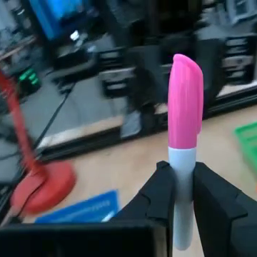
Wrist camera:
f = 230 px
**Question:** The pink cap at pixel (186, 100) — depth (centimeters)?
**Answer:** 9.0 centimeters.

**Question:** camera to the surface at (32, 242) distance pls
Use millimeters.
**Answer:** 38 millimeters.

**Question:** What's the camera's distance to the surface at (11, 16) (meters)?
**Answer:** 5.098 meters.

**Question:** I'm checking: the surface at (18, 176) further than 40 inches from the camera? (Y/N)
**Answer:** N.

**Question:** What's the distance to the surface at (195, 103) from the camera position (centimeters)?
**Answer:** 9.2 centimeters.

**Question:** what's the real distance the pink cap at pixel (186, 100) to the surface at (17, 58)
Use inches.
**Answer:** 218.3 inches.

